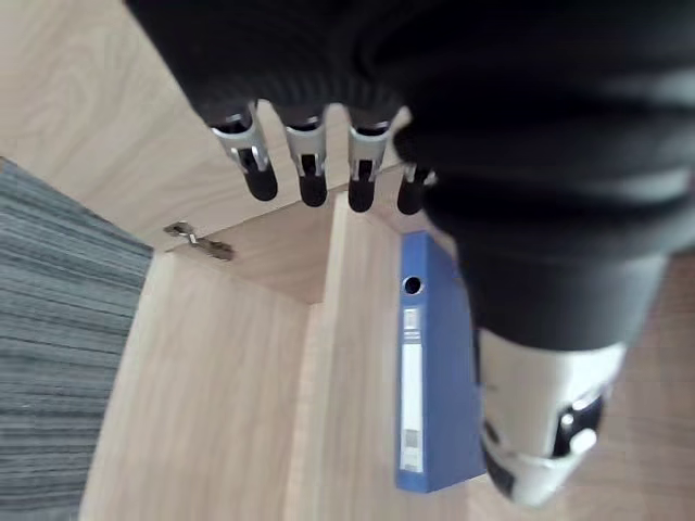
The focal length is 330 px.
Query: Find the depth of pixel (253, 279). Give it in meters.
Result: roughly 0.609 meters
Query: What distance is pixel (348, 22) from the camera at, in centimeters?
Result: roughly 4.5 centimeters
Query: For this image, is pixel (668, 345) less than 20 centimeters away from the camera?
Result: no
